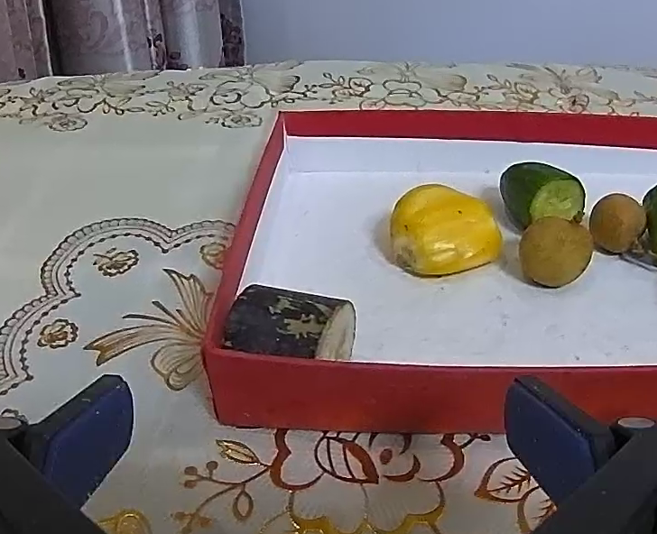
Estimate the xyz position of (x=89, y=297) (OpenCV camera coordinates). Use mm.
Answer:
(-102, 14, 278)

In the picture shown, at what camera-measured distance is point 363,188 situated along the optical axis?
33.8cm

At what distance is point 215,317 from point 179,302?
6.7 cm

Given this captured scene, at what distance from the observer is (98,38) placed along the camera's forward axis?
779 millimetres

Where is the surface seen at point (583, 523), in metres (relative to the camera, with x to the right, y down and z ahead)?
(0.029, 0.029, 0.069)

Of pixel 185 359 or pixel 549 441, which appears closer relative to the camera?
pixel 549 441

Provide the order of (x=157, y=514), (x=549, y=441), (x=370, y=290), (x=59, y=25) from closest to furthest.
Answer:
(x=549, y=441) → (x=157, y=514) → (x=370, y=290) → (x=59, y=25)

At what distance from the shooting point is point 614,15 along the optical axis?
0.94 meters

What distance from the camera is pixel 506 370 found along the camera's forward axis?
190 mm

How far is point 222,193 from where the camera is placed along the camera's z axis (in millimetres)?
345

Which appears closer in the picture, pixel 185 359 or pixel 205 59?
pixel 185 359

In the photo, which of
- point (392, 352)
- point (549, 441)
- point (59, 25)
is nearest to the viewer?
point (549, 441)

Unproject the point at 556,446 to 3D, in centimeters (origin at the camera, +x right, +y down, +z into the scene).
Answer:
(4.0, 3.2, 11.3)

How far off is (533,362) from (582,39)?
905 mm

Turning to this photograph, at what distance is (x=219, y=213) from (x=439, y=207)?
113mm

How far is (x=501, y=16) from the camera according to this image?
3.346 ft

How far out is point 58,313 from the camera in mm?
268

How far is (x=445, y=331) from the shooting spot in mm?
250

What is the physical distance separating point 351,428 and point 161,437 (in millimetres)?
62

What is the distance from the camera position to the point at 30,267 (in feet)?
0.97

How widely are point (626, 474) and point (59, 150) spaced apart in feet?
1.27

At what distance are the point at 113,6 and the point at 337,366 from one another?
2.365ft

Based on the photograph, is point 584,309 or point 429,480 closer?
point 429,480
